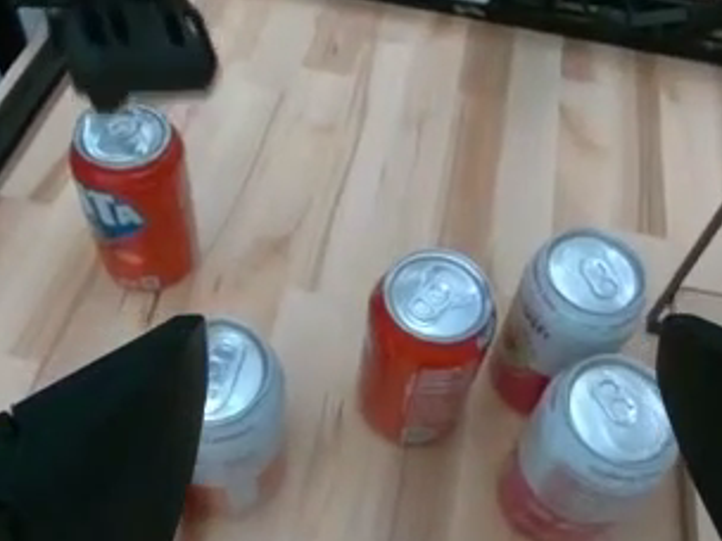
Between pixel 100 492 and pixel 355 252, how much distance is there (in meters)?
0.477

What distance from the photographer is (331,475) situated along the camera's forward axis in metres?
0.452

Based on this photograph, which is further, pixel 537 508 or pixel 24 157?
pixel 24 157

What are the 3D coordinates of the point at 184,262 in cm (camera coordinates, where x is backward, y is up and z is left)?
(-51.0, 0.6, 11.7)

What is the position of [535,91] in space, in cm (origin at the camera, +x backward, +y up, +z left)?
(-67.4, 16.0, -15.5)

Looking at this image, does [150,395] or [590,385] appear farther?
[590,385]

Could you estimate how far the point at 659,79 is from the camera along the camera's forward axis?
70.0 cm

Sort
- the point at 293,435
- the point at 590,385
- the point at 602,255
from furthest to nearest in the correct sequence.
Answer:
the point at 293,435
the point at 602,255
the point at 590,385

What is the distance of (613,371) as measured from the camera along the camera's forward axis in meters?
0.370

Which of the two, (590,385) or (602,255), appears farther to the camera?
(602,255)

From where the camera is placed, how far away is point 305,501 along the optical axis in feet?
1.448

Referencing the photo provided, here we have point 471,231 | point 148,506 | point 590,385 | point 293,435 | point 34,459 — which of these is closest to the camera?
point 34,459

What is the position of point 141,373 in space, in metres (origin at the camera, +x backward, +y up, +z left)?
(-0.086, -0.011, 0.024)

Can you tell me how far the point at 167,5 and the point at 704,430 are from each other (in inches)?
10.16

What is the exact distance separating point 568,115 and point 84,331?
1.406 ft

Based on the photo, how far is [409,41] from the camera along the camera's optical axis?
70.3 centimetres

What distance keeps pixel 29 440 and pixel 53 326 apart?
1.493ft

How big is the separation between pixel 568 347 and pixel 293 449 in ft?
0.559

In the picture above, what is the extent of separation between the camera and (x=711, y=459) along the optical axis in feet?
0.311

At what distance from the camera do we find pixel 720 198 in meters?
0.611

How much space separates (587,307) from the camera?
0.393 meters

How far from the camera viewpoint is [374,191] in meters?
0.587
